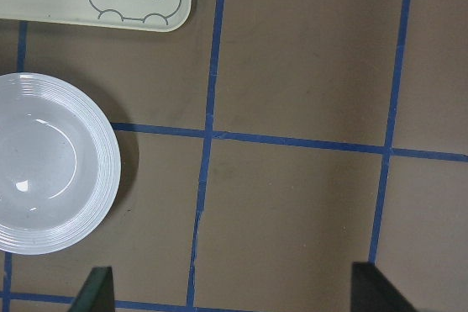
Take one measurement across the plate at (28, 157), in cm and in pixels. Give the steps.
Physical size ≈ 22.3 cm
Edges: (28, 73), (28, 253)
Apparent size = 253 - 73 = 180 px
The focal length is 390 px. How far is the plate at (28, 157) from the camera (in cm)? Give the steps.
Depth = focal length * physical size / apparent size = 390 * 22.3 / 180 = 48.3 cm
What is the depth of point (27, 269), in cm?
52.1
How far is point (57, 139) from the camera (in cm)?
50.0
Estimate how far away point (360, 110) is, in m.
0.51
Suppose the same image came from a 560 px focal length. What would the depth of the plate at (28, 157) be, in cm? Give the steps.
Depth = focal length * physical size / apparent size = 560 * 22.3 / 180 = 69.4 cm
